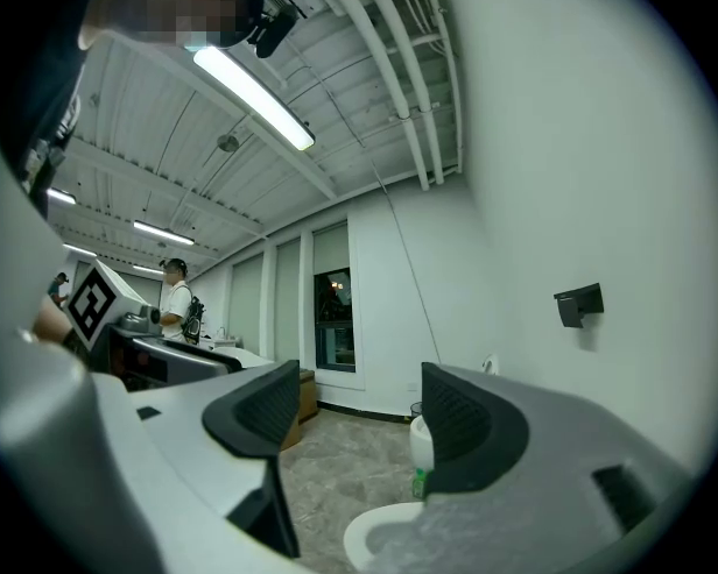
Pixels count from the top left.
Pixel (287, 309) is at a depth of 2.84 m.
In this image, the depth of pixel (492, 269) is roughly 1.44 m.
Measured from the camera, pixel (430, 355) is 1.61 m away.
